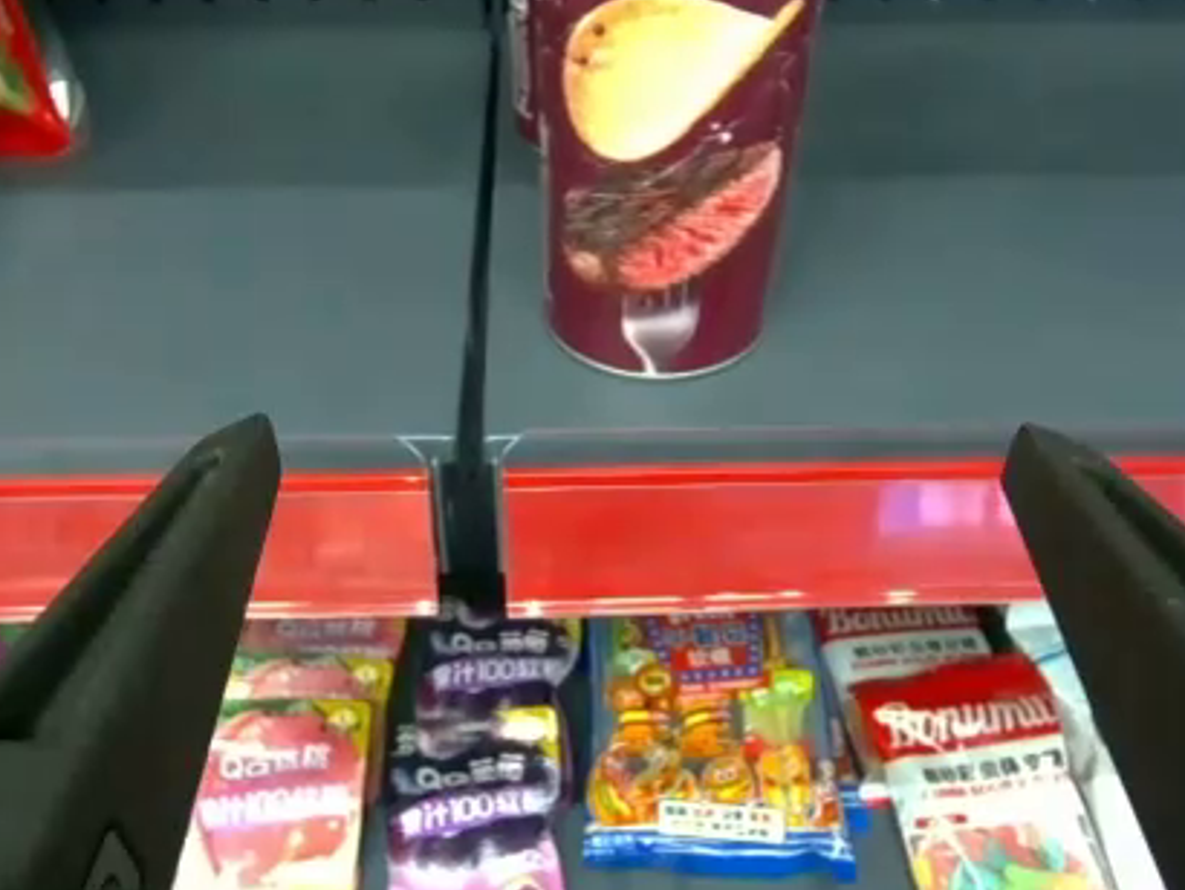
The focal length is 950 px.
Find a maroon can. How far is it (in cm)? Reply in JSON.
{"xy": [671, 73], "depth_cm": 20.6}
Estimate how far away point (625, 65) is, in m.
0.207
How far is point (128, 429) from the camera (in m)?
0.253
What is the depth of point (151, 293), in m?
0.296
